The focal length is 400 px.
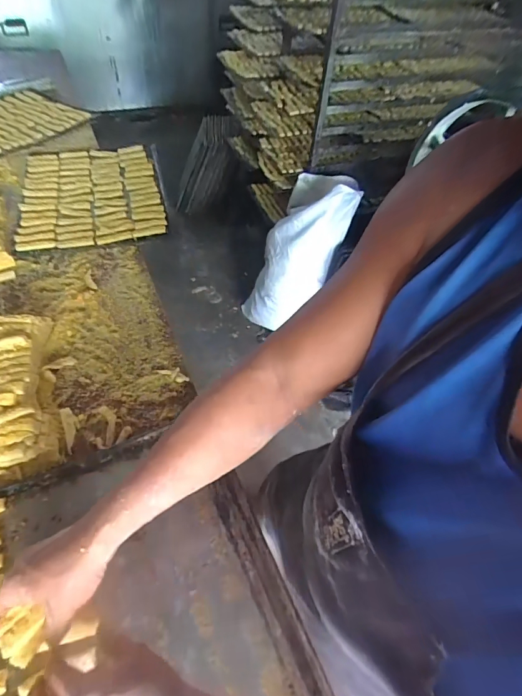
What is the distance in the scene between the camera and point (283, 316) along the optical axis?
166.1 cm

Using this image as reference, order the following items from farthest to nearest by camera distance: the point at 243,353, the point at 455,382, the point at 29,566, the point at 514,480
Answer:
the point at 243,353
the point at 29,566
the point at 455,382
the point at 514,480

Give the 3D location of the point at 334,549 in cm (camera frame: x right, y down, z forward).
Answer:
(6.5, 17.7, 34.8)

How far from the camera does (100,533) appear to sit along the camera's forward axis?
0.354 meters

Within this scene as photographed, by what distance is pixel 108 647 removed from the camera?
361 millimetres

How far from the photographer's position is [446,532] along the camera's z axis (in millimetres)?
235

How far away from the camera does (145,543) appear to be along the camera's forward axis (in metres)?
0.469

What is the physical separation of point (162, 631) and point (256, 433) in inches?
9.26

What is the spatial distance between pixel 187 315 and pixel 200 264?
39.0cm

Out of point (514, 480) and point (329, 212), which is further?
point (329, 212)

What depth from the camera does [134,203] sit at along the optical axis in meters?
0.933

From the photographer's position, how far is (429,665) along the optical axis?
0.262 meters

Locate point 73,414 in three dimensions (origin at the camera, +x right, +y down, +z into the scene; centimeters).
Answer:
(-27.5, 9.7, 58.0)

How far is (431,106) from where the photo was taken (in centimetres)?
146.8

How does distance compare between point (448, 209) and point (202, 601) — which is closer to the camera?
point (448, 209)

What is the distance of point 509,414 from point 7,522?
0.526 m

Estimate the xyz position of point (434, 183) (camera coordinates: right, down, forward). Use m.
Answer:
(0.116, -0.110, 0.265)

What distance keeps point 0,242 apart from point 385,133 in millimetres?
1371

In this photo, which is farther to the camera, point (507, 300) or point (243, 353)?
point (243, 353)

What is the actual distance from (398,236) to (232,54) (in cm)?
176.0

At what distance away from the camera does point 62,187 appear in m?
0.958

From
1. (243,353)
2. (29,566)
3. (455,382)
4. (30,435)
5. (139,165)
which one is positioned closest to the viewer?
(455,382)

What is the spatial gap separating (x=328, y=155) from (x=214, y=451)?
56.72 inches
